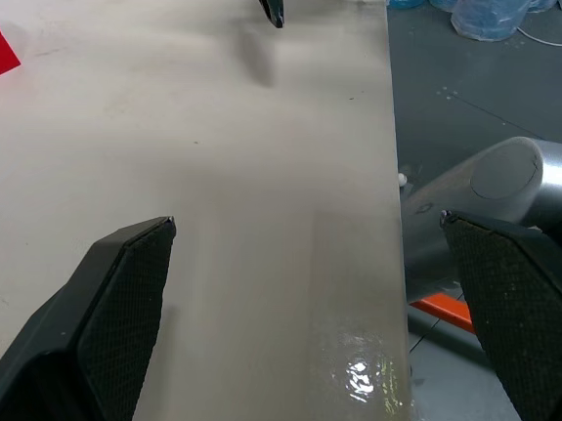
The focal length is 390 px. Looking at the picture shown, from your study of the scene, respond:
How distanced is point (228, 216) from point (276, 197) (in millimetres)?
20

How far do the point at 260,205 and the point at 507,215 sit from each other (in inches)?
9.45

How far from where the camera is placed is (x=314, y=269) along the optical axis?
0.13 metres

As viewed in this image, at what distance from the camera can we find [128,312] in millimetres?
72

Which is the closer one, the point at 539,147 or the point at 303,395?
the point at 303,395

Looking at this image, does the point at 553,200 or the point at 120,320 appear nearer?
the point at 120,320

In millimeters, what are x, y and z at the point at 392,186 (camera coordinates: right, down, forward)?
(45, -10, 156)

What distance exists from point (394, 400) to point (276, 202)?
8.0cm

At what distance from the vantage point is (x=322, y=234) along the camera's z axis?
14.2 cm

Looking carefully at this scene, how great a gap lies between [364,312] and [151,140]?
122mm

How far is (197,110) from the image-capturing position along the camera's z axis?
192mm

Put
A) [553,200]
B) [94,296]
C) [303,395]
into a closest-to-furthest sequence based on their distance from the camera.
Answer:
[94,296], [303,395], [553,200]

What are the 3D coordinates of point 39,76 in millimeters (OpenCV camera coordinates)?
(-142, -79, 221)

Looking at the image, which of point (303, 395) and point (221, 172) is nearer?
point (303, 395)

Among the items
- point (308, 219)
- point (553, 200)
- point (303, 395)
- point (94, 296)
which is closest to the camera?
point (94, 296)

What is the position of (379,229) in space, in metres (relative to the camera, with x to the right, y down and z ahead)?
(0.036, 0.007, 0.143)

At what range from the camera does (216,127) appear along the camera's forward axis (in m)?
0.18

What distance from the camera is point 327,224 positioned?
0.14m

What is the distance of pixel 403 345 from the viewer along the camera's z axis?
11.8 centimetres

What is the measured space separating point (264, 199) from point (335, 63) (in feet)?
0.34

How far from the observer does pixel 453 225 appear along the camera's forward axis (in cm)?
9.5

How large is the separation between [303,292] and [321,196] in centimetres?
4.2

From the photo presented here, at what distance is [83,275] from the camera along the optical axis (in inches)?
2.70
